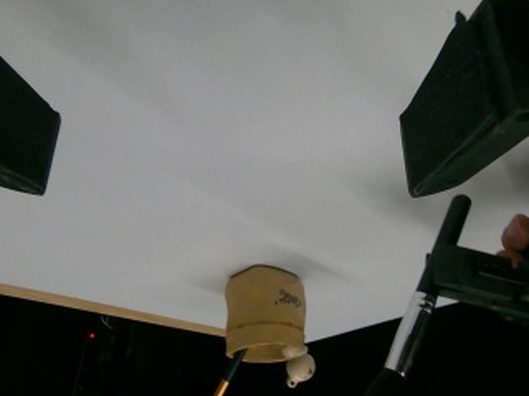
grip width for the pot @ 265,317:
3.0 inches.
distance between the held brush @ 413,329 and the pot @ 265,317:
6.5 inches.
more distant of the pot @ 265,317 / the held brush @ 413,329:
The pot.
